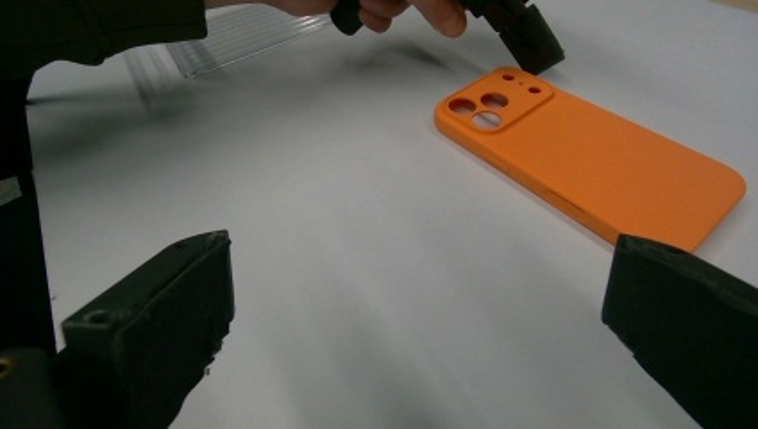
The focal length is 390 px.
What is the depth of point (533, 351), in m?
0.156
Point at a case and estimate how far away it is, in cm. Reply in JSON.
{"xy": [590, 165], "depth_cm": 20.4}
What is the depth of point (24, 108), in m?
0.320
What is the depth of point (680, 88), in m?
0.256
